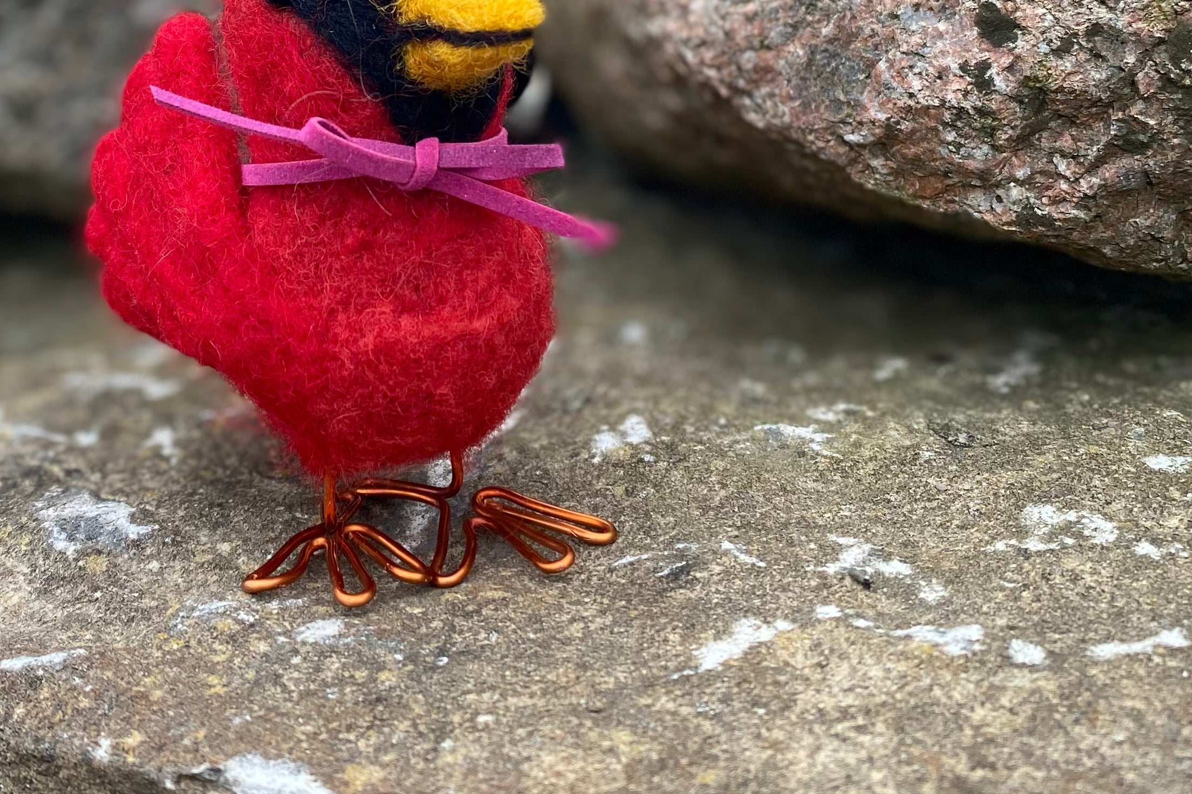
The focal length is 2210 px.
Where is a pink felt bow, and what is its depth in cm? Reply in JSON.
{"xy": [408, 167], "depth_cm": 23.7}
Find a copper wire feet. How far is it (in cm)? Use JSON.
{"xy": [400, 563], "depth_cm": 24.6}
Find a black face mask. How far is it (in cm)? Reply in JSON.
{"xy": [379, 32], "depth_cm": 23.4}
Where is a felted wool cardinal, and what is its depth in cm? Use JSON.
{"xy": [343, 180], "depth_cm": 24.2}
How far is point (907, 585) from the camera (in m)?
0.237
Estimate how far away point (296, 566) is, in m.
0.247
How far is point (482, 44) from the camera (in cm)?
23.1
